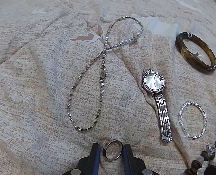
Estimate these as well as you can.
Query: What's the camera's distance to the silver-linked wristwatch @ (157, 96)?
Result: Approx. 117 millimetres.
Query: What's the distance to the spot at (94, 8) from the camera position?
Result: Approx. 192 millimetres.
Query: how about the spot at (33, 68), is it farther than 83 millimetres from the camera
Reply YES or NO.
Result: YES.
